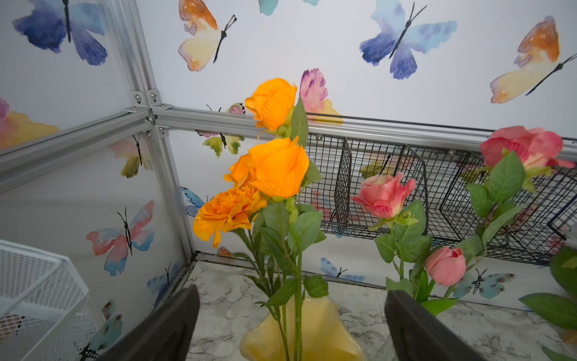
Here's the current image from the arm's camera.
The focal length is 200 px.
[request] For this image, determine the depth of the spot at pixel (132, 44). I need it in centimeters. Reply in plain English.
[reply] The spot at pixel (132, 44) lies at roughly 35.2 cm from the camera.
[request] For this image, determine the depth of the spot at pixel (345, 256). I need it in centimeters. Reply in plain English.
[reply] The spot at pixel (345, 256) lies at roughly 55.8 cm from the camera.
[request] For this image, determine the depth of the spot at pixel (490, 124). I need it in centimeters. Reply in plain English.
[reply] The spot at pixel (490, 124) lies at roughly 36.9 cm from the camera.
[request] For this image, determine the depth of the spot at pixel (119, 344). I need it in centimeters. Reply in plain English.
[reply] The spot at pixel (119, 344) lies at roughly 6.4 cm from the camera.
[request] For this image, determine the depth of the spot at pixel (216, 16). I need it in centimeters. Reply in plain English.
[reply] The spot at pixel (216, 16) lies at roughly 33.3 cm from the camera.
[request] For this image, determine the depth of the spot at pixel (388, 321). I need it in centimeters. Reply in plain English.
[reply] The spot at pixel (388, 321) lies at roughly 9.3 cm from the camera.
